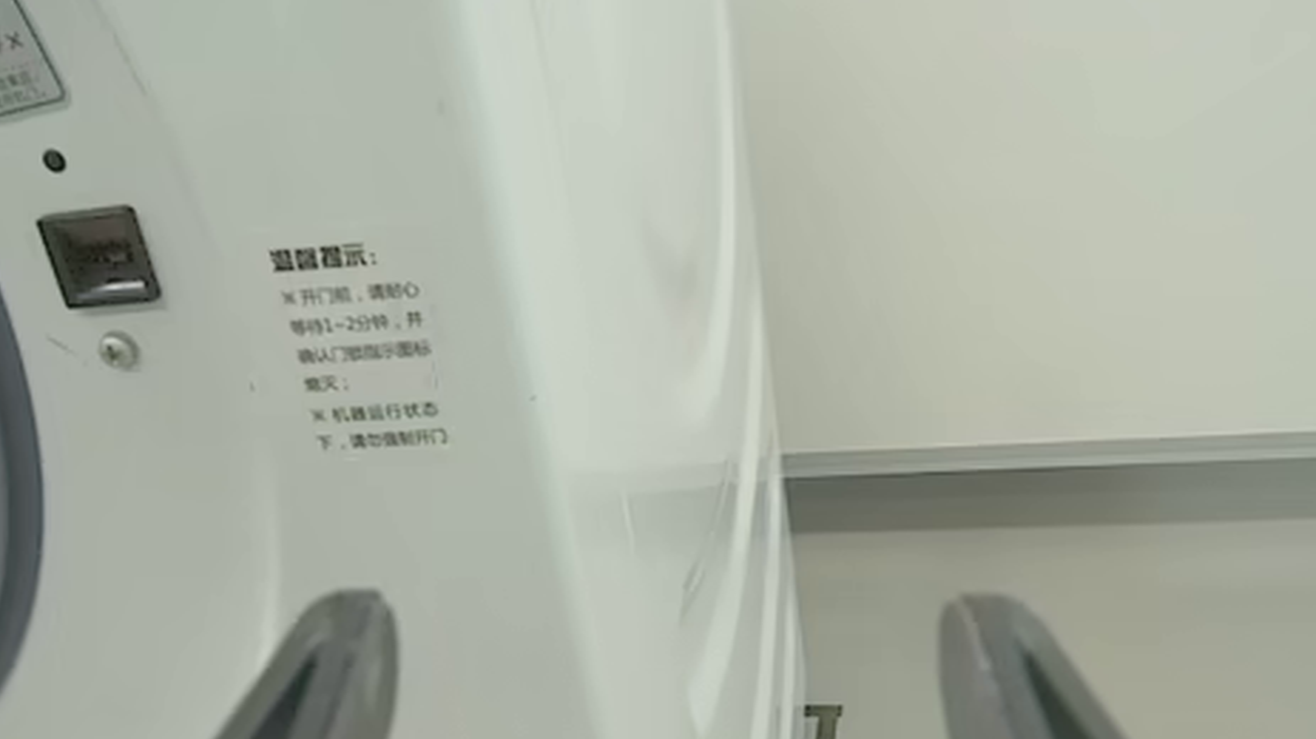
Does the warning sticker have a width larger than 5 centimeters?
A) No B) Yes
A
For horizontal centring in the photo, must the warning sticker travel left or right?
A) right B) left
A
